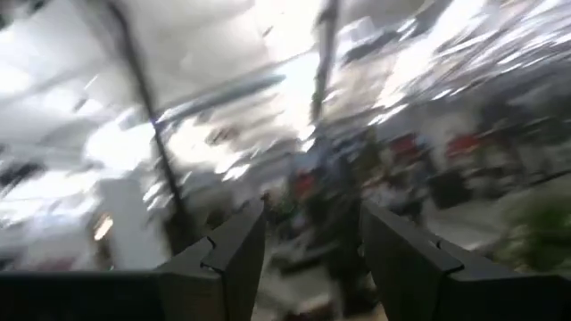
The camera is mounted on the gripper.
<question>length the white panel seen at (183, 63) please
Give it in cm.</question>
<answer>118.7 centimetres</answer>
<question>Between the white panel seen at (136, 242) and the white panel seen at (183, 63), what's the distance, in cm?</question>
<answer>284.5 centimetres</answer>
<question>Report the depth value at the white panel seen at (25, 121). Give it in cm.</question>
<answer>299.8 centimetres</answer>
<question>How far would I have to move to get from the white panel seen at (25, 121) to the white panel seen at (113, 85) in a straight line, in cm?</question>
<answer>103.6 centimetres</answer>
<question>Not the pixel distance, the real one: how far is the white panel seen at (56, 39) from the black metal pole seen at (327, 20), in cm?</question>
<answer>243.5 centimetres</answer>
